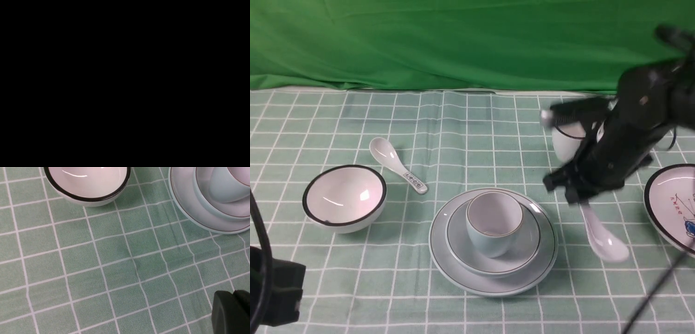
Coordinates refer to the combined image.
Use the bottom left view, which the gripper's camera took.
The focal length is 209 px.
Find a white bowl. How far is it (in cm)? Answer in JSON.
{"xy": [86, 183], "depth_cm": 30.1}
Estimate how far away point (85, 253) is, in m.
0.302
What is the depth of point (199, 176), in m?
0.343
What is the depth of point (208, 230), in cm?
33.6
